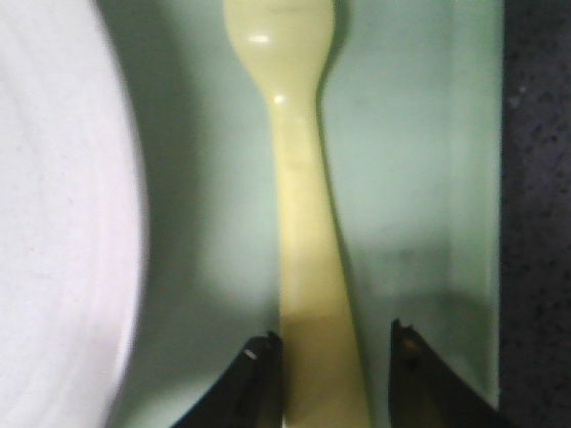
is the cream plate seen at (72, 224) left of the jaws yes
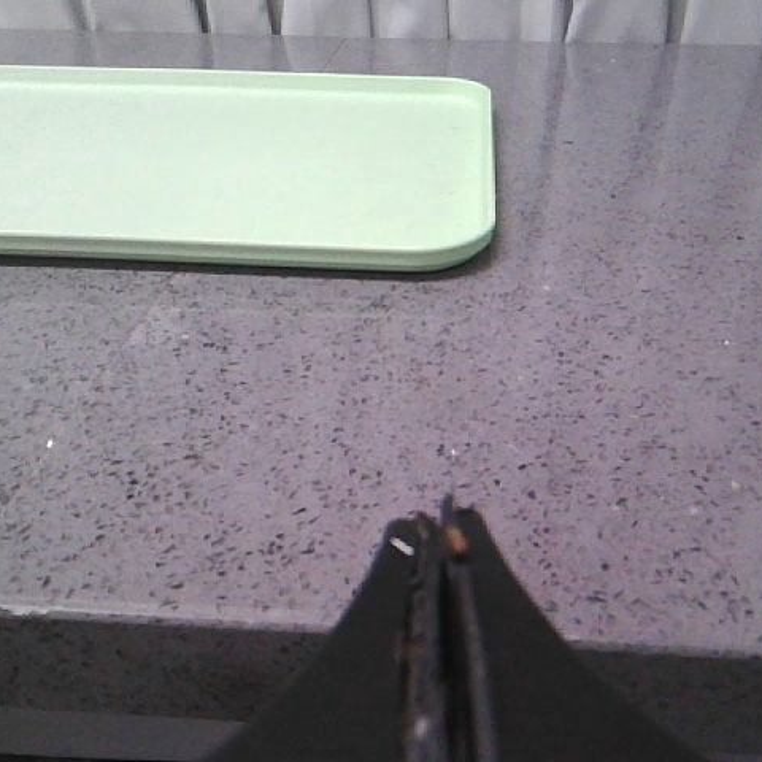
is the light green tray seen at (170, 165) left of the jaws yes
